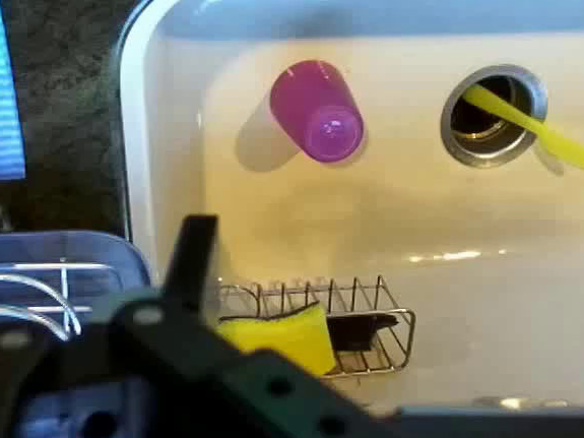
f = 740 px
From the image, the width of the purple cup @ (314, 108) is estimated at 7 cm.
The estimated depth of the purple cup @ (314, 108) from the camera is 63 cm.
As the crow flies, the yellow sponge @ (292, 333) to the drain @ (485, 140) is 31 cm.
